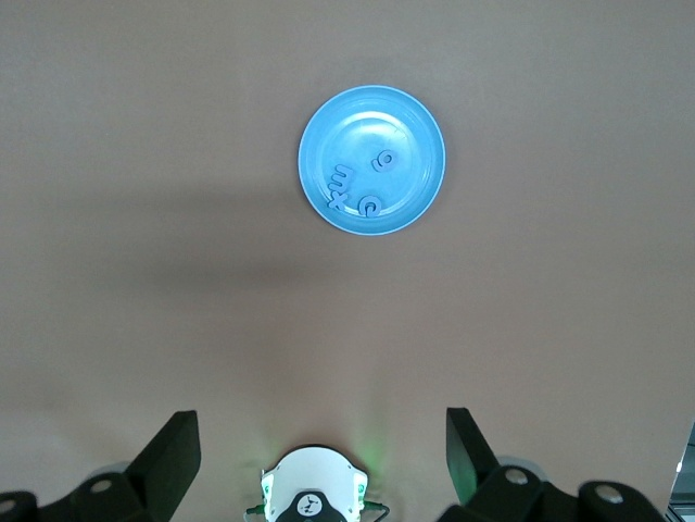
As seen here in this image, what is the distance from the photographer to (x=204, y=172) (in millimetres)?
584

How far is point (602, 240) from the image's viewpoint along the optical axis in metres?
0.625

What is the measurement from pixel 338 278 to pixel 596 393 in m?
0.487

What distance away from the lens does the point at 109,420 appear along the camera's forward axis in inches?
28.00

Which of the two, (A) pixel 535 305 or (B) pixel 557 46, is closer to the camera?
(B) pixel 557 46

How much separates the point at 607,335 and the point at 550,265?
0.165 meters

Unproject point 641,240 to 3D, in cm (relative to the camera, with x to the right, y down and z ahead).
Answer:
(43.7, -3.3, 62.6)

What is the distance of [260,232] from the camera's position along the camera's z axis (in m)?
0.612

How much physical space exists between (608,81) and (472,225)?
0.257m

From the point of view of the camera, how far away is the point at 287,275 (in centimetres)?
63.4

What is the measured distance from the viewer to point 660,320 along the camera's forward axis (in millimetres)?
669

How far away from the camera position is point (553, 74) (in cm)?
55.1

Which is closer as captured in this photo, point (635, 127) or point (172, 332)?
point (635, 127)

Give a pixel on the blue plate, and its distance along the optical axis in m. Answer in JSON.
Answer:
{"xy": [418, 136], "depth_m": 0.563}

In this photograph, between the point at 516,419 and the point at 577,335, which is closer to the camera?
the point at 577,335

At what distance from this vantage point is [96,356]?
671 millimetres

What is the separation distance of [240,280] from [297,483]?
13.42 inches

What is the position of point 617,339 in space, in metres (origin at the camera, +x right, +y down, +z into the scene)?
(0.435, 0.126, 0.679)
